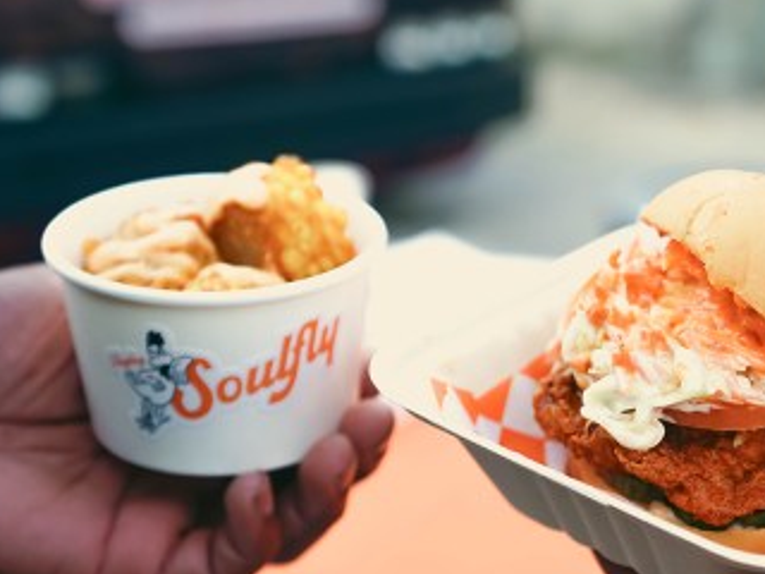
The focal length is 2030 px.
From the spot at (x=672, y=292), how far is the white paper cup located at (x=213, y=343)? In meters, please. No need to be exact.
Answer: It comes to 0.13 m.
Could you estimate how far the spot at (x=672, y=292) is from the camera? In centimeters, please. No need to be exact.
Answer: Depth: 58 cm.
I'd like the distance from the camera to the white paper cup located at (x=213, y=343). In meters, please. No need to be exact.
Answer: 0.58 m.
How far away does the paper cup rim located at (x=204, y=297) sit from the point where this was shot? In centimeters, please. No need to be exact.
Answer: Approximately 57 cm.
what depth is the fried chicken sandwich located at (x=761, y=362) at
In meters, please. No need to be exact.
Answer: Roughly 0.57 m.
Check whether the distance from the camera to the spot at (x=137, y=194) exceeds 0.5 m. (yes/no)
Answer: Yes
